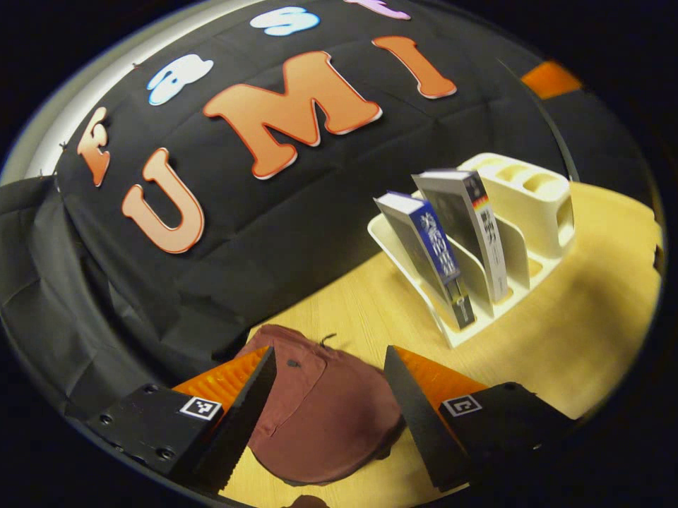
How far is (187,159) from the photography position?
44.5cm

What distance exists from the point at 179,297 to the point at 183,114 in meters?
0.696

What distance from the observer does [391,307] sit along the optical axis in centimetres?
47.9

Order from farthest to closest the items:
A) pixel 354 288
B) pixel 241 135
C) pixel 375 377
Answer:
pixel 354 288 → pixel 241 135 → pixel 375 377

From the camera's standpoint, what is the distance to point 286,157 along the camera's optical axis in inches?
19.22

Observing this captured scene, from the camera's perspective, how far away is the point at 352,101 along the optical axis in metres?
0.444

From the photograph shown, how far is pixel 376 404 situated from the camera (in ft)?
0.826

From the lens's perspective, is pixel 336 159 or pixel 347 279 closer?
pixel 336 159

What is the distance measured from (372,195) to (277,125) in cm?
31.6

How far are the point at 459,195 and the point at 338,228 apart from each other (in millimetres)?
380

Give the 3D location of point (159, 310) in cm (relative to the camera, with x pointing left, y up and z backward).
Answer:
(65.4, -23.7, -61.4)

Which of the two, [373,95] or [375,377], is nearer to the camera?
[375,377]

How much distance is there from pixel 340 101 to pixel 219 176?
373mm

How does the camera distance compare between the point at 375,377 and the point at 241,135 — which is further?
the point at 241,135

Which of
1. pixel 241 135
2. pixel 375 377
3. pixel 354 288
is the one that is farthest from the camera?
pixel 354 288

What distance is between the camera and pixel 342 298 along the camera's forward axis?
61.9 cm

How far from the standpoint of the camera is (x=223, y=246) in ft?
1.922

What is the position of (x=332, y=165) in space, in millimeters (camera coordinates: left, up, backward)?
(14, 249, -521)

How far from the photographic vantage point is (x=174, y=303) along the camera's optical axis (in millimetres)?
664

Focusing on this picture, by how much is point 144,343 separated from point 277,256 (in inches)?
26.35

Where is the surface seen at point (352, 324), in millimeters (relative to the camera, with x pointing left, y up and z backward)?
(-32, -186, -503)

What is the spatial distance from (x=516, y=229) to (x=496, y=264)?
0.222ft

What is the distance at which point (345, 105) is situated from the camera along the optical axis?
446 millimetres
